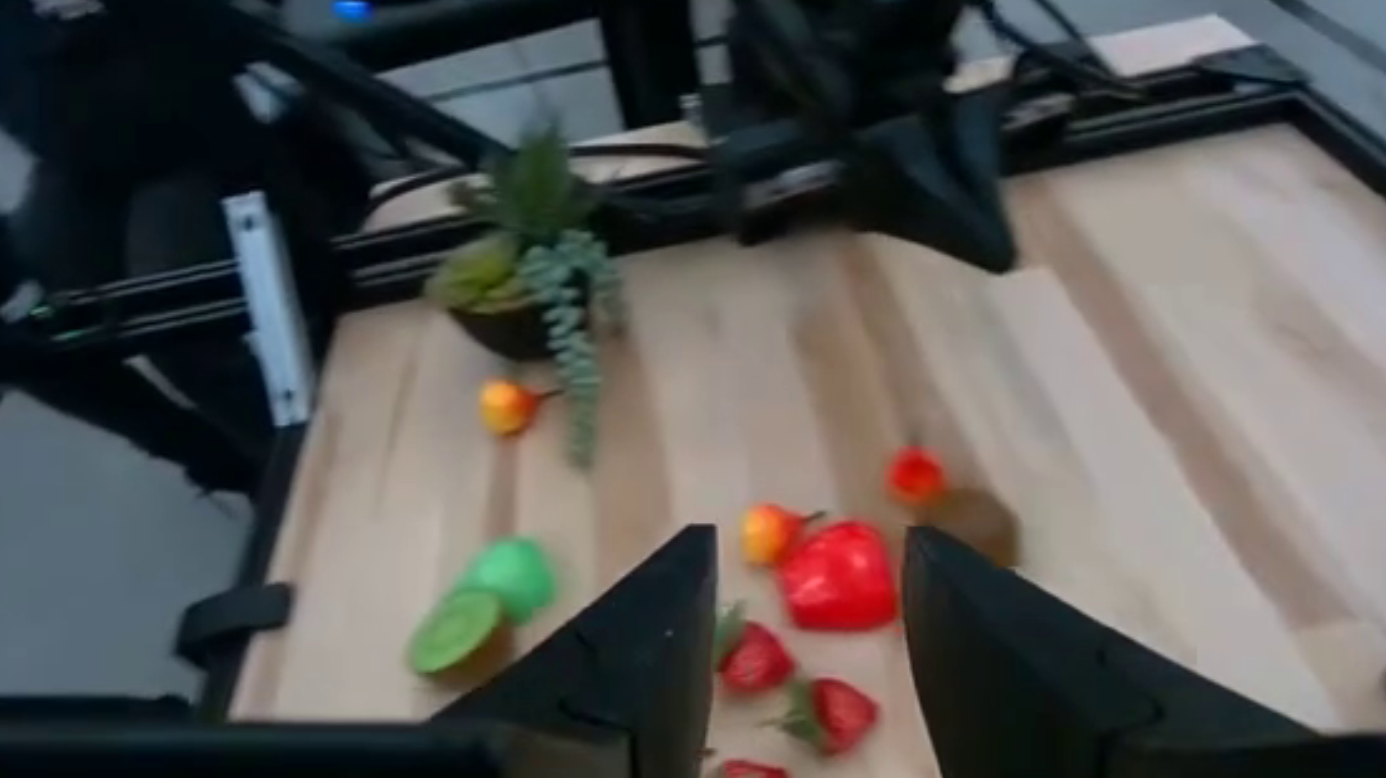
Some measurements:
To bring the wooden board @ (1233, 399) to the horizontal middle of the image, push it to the left.
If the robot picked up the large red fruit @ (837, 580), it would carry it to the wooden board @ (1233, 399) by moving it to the right in the frame.
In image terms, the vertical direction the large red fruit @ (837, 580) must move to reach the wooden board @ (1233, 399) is up.
